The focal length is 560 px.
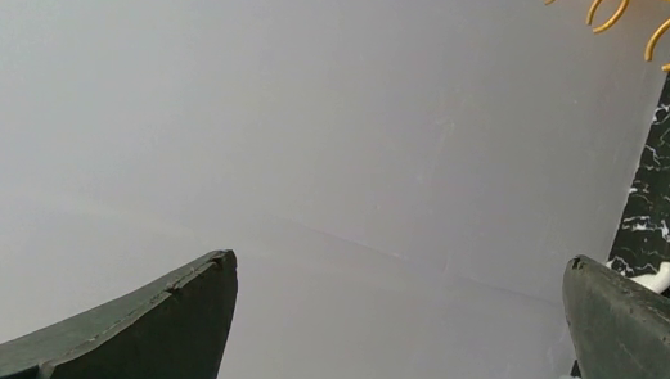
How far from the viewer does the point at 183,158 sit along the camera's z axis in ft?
1.944

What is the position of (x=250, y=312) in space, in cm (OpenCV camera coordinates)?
(-9.0, 13.5, 62.1)

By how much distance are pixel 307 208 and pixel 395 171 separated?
0.108 m

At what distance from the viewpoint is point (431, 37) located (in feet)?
2.066

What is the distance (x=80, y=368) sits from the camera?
8.4 centimetres

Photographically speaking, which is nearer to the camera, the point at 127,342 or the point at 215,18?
the point at 127,342

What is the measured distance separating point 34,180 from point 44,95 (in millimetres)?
82

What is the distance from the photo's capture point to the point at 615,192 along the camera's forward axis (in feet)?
2.301

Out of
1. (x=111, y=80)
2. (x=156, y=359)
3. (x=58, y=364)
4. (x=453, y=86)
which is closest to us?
(x=58, y=364)

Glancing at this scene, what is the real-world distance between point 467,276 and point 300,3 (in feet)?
1.214

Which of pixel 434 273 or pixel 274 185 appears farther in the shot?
pixel 434 273

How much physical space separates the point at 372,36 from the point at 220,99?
0.177 metres

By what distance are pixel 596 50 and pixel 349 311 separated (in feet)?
1.477

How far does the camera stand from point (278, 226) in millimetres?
618

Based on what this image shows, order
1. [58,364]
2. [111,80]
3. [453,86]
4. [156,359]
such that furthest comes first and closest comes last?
[453,86], [111,80], [156,359], [58,364]

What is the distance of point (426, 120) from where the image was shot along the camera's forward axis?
2.093 ft

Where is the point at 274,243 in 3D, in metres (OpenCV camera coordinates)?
(-0.063, 0.059, 0.619)

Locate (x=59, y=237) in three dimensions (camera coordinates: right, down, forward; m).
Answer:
(-0.266, 0.047, 0.579)

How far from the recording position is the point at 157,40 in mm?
577

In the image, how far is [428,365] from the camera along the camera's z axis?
26.41 inches

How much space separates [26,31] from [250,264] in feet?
1.003

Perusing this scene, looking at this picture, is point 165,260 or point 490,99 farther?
point 490,99

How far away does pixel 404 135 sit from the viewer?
0.635 metres
